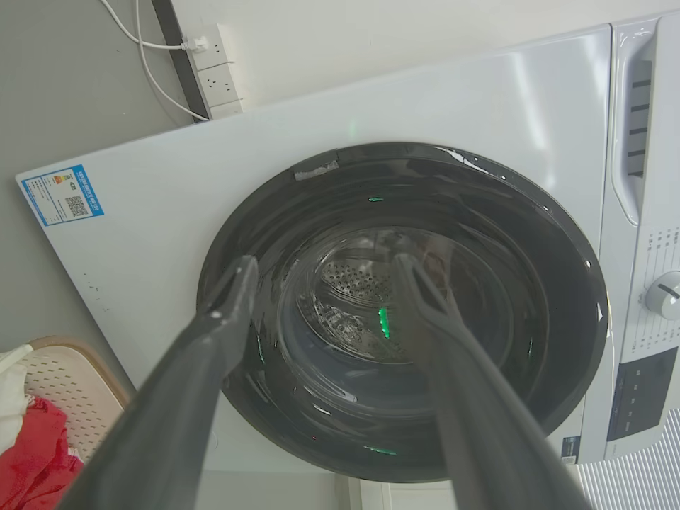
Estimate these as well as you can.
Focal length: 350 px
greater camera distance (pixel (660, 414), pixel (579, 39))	Pixel (660, 414)
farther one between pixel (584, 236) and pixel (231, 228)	Pixel (231, 228)
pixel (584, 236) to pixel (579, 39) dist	8 in
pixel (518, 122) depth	14 in
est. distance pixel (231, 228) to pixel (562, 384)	18 in
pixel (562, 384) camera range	17 in
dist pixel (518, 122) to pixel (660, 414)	21 in
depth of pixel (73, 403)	17 in
